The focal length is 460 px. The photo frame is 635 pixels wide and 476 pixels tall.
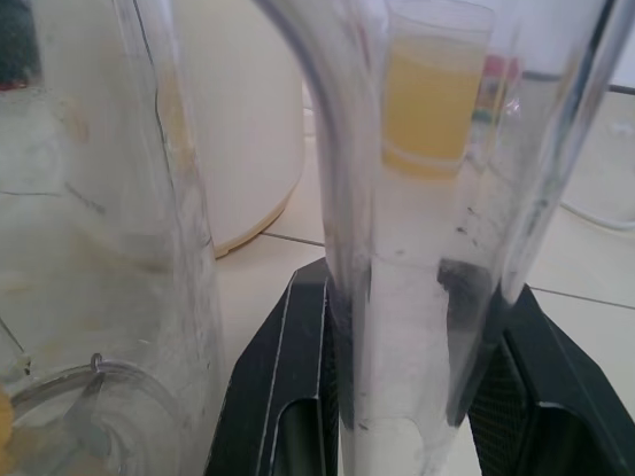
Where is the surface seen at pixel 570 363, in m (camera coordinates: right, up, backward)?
(0.036, -0.018, -0.064)

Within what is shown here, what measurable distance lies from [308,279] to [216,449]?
3.0 centimetres

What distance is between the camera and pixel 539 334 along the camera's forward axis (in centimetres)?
6.8

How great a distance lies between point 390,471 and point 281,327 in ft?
0.120

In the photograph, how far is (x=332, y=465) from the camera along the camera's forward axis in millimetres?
67

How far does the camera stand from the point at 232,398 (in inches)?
2.39

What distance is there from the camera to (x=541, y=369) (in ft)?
0.204

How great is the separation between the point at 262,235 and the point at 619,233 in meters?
0.219

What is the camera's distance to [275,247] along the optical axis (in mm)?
224

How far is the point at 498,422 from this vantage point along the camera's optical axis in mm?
66

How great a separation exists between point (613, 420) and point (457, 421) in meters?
0.023

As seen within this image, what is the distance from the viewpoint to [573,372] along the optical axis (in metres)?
0.063

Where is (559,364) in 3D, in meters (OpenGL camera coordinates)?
(0.034, -0.018, -0.063)

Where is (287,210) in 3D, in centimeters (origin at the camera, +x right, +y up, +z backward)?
(-1.6, 1.5, -25.2)

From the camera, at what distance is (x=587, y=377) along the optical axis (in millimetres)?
62

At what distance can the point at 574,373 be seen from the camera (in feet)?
0.205
